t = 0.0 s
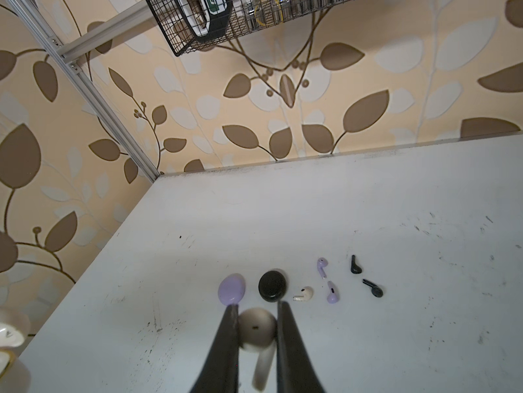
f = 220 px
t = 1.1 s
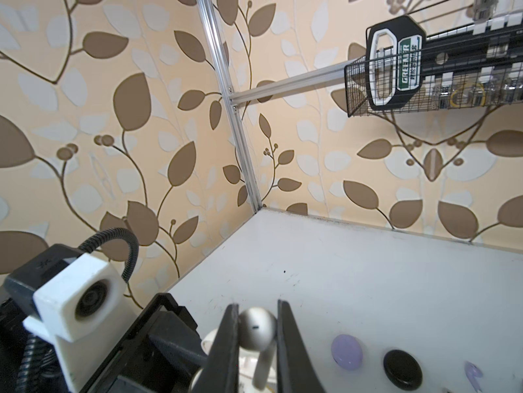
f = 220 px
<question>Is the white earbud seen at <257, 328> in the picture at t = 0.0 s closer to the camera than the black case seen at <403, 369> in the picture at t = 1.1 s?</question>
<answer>Yes</answer>
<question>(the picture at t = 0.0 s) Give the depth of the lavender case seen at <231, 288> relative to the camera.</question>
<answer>39.6cm</answer>
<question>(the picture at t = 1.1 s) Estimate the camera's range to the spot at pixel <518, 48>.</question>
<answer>28.1cm</answer>
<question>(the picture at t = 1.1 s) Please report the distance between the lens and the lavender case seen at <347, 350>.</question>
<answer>37.5cm</answer>
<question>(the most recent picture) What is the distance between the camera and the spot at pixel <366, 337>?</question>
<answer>40.5cm</answer>
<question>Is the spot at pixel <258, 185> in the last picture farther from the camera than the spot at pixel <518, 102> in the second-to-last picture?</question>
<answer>Yes</answer>
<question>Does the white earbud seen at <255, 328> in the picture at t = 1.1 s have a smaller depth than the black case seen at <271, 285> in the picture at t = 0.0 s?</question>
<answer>Yes</answer>
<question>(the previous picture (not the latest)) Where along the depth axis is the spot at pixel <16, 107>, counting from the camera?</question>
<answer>53.0cm</answer>
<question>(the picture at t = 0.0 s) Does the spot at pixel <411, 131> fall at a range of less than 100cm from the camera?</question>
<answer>Yes</answer>
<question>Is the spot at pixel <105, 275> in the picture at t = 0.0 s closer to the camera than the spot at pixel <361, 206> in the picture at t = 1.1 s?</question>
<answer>Yes</answer>
